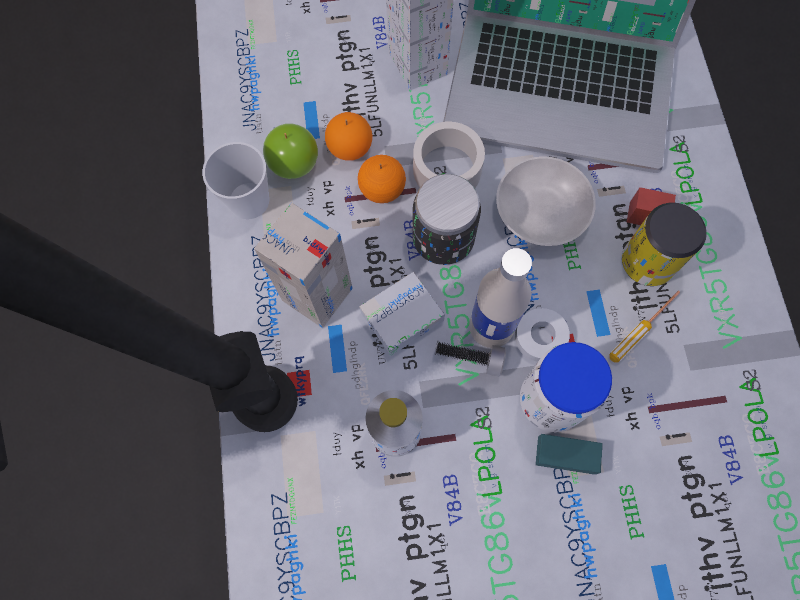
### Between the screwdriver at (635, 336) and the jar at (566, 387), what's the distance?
7.7 inches.

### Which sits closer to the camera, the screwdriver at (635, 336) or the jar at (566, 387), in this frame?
The jar.

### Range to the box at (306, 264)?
30.4 inches.

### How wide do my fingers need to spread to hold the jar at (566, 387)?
3.1 inches.

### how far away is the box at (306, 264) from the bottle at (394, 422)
7.7 inches.

